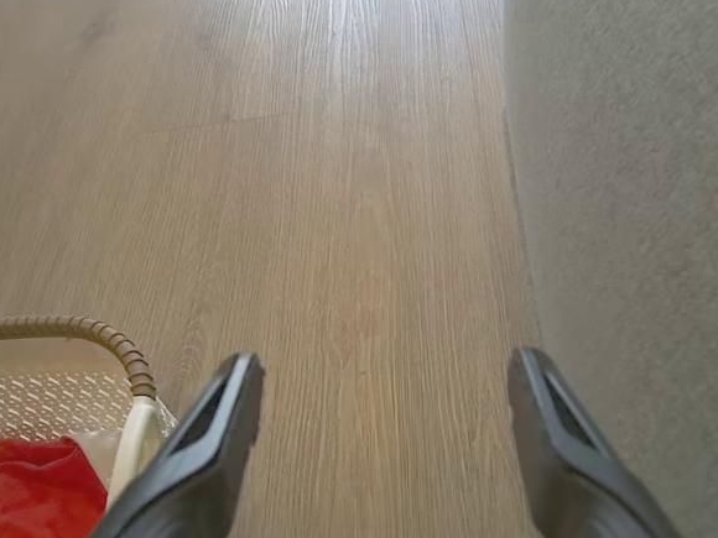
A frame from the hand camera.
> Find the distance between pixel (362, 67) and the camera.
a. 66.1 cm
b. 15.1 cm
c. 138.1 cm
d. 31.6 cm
a
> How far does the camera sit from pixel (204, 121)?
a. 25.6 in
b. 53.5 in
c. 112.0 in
a
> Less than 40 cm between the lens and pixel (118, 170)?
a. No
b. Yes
a
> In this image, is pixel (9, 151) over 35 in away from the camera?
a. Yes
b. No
b
